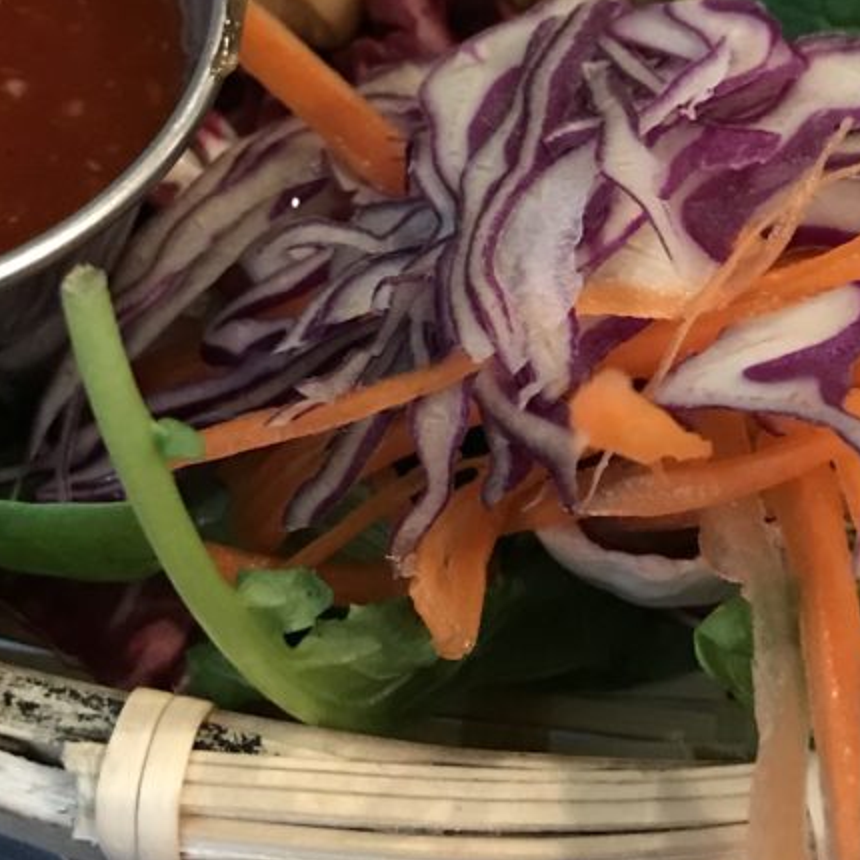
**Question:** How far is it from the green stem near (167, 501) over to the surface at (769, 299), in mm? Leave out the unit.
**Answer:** 48

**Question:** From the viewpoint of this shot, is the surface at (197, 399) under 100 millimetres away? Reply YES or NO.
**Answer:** NO

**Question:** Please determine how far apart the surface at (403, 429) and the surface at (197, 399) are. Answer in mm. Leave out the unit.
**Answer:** 22

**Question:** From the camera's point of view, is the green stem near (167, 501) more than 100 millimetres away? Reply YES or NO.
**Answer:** YES

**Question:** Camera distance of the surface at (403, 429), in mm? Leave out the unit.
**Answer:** 223

